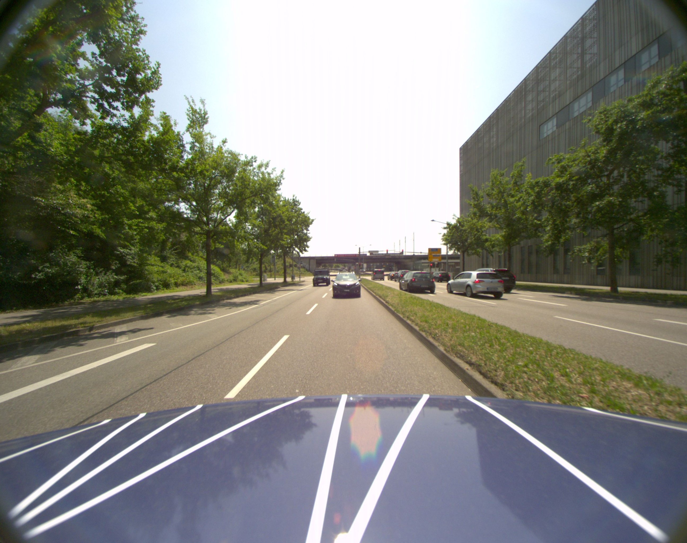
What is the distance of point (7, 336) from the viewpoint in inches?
255

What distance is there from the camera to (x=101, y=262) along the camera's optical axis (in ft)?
56.4

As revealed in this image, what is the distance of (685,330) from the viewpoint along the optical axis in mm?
6460

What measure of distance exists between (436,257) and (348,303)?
39.4m

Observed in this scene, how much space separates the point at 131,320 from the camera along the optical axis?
8655mm

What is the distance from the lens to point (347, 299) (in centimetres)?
1421

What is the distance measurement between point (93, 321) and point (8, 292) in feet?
18.5

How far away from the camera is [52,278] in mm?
11651

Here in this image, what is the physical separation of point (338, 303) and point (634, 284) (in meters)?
25.4

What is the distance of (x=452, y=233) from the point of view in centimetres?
3373

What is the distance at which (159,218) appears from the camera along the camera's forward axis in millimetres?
12064

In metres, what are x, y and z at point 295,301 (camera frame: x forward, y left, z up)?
(14.13, 2.92, -1.60)

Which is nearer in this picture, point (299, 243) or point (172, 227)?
point (172, 227)

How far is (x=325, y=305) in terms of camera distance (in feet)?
39.5

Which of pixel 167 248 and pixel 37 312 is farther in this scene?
pixel 167 248

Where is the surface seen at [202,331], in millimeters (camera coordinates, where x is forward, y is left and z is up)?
(7344, 4319, -1727)

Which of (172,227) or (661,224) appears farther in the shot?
(661,224)

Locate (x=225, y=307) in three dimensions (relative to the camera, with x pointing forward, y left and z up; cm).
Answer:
(1226, 605, -170)

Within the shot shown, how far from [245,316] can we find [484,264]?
43.5 m

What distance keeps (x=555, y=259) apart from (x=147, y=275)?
132 feet

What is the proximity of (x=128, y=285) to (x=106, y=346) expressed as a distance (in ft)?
44.7

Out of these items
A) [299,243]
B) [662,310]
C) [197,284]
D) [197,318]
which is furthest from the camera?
[299,243]

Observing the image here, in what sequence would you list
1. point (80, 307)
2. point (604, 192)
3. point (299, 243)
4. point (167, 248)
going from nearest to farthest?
point (80, 307) < point (604, 192) < point (167, 248) < point (299, 243)
